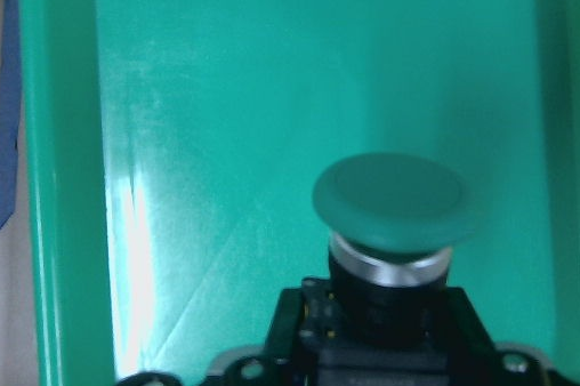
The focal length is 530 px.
**Would you say the green button located at (x=393, y=202) is less than 6 cm from the gripper's fingertips? Reply YES or NO.**
YES

